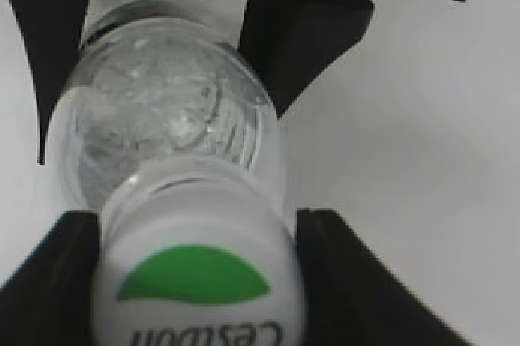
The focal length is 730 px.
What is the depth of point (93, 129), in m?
0.176
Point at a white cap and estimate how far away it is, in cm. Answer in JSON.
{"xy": [198, 288], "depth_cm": 10.0}
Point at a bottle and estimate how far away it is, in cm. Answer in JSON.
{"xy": [225, 322], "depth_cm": 10.1}
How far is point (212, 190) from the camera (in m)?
0.107
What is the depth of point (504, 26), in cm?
30.0
